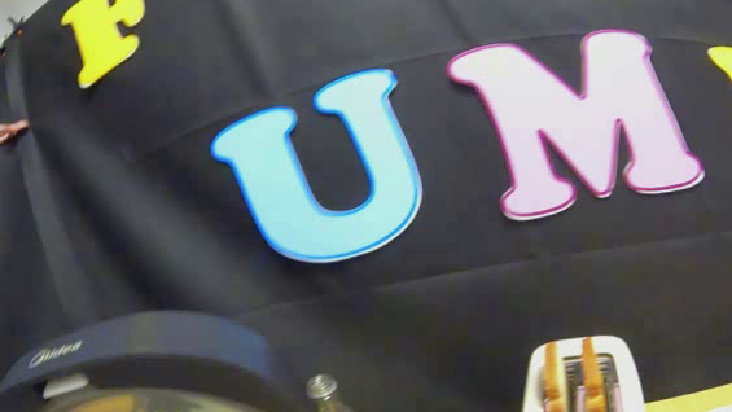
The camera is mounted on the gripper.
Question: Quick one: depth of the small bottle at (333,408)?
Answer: Roughly 48cm

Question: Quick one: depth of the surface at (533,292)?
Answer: Roughly 59cm

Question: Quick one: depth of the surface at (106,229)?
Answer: Roughly 79cm

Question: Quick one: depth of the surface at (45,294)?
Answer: Roughly 86cm

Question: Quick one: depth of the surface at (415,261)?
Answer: Roughly 62cm

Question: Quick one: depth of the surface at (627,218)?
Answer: Roughly 56cm

